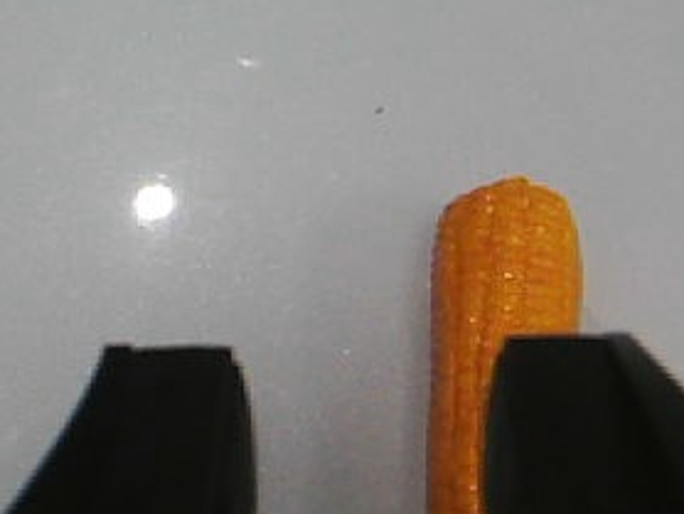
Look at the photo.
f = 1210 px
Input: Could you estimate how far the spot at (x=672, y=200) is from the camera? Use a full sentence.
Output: Along the camera's viewing axis, the spot at (x=672, y=200) is 0.398 meters out.
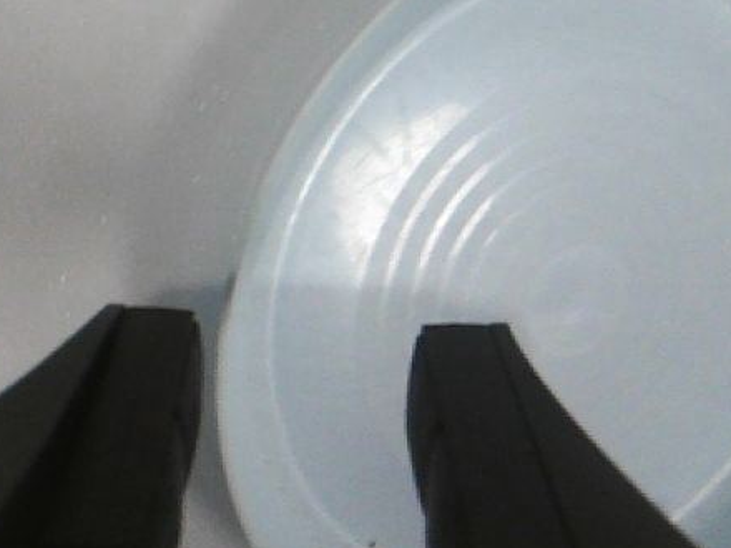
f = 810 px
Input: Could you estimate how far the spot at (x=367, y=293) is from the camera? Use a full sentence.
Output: Along the camera's viewing axis, the spot at (x=367, y=293) is 0.177 meters out.
